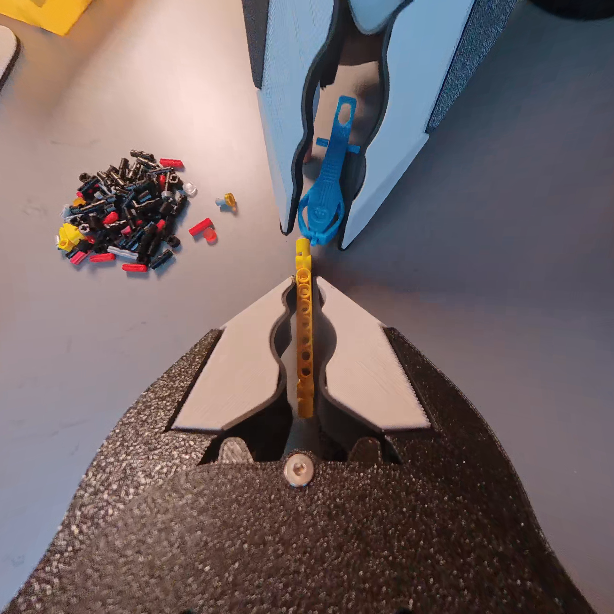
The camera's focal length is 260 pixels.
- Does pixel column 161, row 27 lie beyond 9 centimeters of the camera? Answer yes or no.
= yes
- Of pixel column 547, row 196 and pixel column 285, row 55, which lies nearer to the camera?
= pixel column 285, row 55
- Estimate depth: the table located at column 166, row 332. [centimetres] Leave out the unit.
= 16.1
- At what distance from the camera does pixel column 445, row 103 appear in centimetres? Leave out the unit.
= 10.2
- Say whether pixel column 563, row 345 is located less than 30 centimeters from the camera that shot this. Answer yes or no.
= yes
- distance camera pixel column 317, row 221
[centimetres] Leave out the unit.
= 13.8
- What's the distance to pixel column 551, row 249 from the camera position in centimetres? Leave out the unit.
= 14.2
